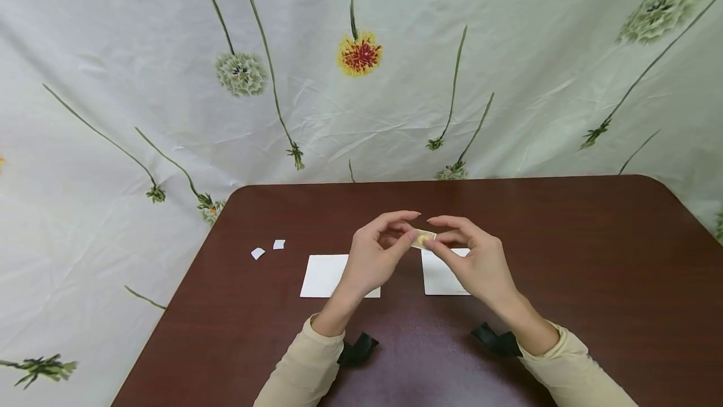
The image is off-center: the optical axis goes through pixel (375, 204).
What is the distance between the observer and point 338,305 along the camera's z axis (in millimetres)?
306

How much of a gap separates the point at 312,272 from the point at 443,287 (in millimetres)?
244

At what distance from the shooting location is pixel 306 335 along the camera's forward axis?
31.0 centimetres

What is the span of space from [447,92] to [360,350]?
437mm

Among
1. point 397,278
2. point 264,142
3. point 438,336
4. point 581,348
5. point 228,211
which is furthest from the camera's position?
point 228,211

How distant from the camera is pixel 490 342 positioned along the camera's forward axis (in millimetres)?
348

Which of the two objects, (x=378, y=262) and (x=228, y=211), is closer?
(x=378, y=262)

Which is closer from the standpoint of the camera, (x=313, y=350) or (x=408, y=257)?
(x=313, y=350)

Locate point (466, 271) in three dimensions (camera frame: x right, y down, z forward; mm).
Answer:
(104, 85, 311)

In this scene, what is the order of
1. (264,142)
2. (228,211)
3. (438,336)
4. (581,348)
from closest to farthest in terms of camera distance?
(581,348) < (438,336) < (264,142) < (228,211)

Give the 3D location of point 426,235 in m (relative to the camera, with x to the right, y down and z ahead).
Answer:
(0.065, 0.045, 0.351)

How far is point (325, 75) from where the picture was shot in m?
0.456

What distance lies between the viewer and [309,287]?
0.493 meters

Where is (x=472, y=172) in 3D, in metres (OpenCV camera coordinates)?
(0.232, -0.084, 0.650)

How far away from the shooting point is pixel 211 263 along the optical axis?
0.546 meters

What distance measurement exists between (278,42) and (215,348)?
536 mm

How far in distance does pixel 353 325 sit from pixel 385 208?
32.2 centimetres

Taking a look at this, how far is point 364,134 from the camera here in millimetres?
530

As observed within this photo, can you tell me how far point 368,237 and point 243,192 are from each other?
0.521 m

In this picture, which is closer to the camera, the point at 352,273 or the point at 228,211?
the point at 352,273

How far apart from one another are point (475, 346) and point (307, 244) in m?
0.366

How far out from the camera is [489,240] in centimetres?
30.6

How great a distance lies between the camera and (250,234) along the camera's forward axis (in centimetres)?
59.6
